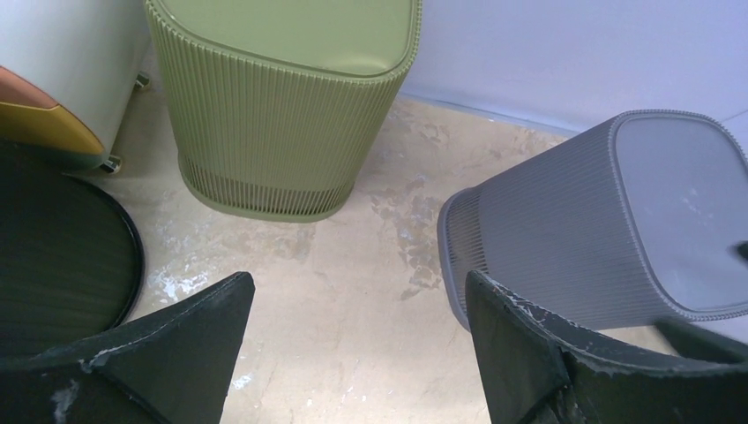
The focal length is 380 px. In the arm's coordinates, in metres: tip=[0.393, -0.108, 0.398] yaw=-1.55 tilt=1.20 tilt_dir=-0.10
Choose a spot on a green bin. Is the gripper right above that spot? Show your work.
Green bin: pixel (284, 70)
Going straight down, the gripper lands at: (279, 327)
Error right in the image ≈ -0.035 m
Error up in the image ≈ 0.152 m
Image right, in the arm's axes = (cos(yaw), sin(yaw)) = (cos(-1.55), sin(-1.55)) = (0.021, -1.000)
Image up, in the arm's axes = (-sin(yaw), cos(yaw)) = (1.000, 0.021)
Move = error right × image right + error up × image up = -0.035 × (0.021, -1.000) + 0.152 × (1.000, 0.021) = (0.151, 0.038) m
Goal = tip + move = (0.393, -0.108) + (0.151, 0.038) = (0.544, -0.070) m
Distance to move = √(0.151² + 0.038²) = 0.156 m
Lined up (within 0.02 m)? 0.156 ≥ 0.02, so no
